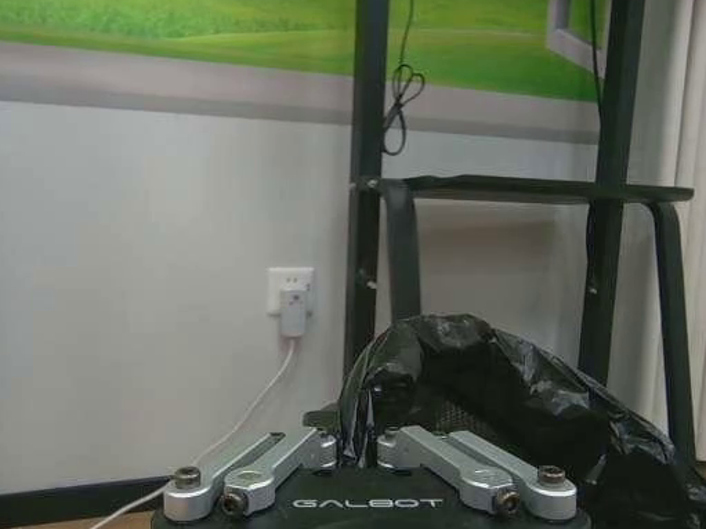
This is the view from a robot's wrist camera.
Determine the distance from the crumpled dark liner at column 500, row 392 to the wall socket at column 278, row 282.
About 0.712 meters.
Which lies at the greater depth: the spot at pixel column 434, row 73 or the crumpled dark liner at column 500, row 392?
My answer is the spot at pixel column 434, row 73.
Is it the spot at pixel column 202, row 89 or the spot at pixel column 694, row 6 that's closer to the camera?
It's the spot at pixel column 202, row 89.
